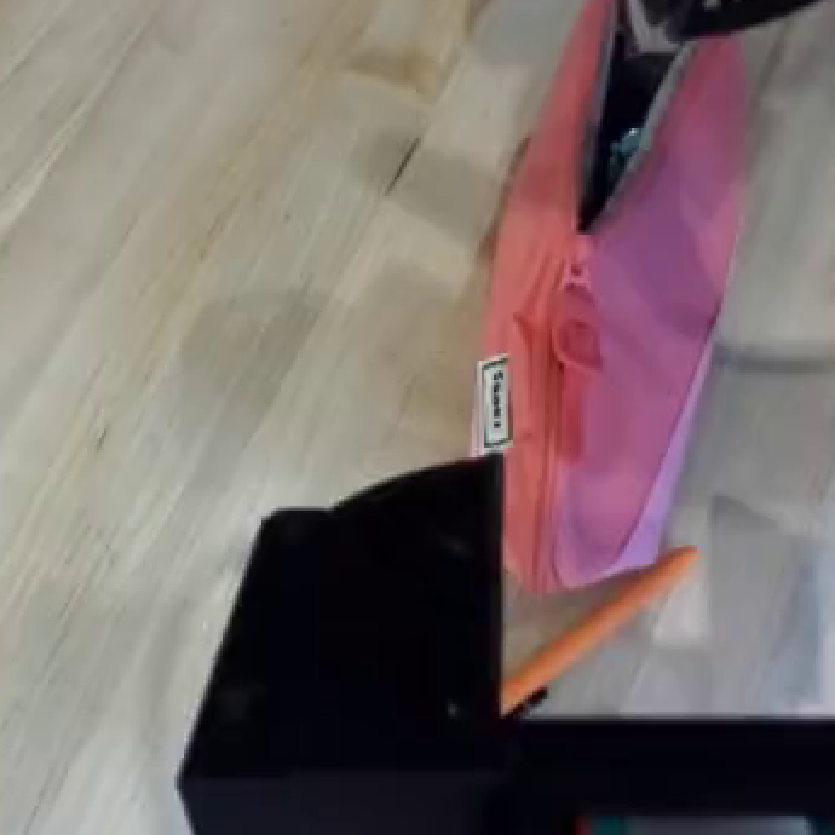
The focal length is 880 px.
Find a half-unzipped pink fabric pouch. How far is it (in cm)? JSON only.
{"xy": [606, 289], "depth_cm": 30.5}
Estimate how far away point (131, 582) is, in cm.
35.1
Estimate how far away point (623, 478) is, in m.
0.317
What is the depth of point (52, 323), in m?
0.373
